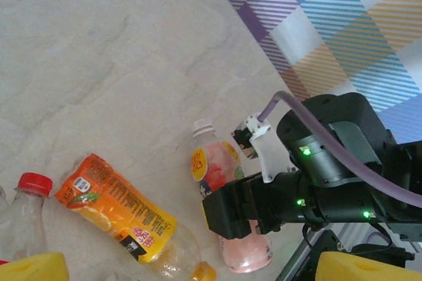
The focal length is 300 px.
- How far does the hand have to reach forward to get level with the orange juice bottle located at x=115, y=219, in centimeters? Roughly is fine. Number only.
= 17
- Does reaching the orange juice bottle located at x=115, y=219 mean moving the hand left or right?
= left
